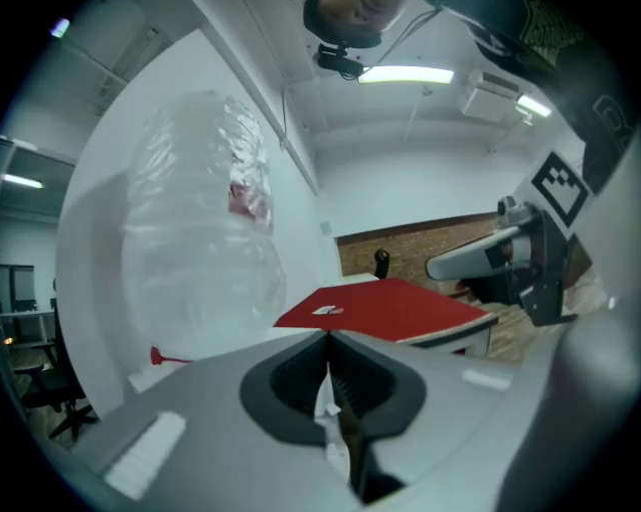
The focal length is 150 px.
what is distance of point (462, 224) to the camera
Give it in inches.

76.7in

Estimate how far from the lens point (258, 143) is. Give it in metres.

0.220m

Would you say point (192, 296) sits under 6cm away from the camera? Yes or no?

no

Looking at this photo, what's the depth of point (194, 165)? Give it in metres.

0.137m

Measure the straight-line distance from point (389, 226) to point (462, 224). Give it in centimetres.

136.3cm

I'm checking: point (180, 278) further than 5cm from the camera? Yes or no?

yes

